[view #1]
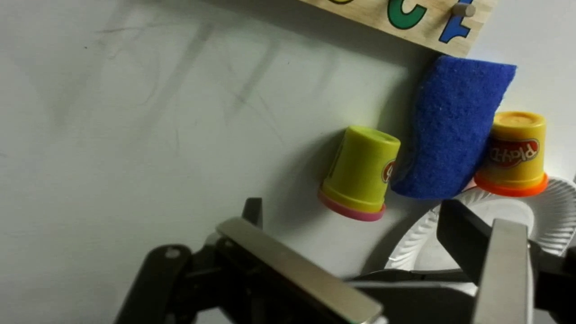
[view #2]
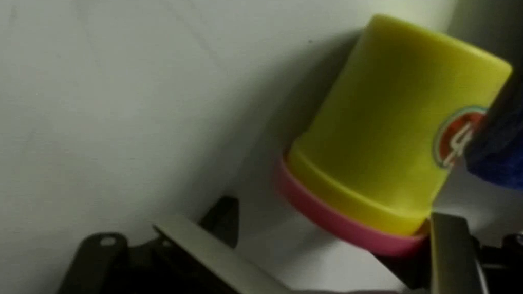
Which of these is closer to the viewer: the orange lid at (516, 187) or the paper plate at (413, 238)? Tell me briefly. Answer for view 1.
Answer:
It's the orange lid.
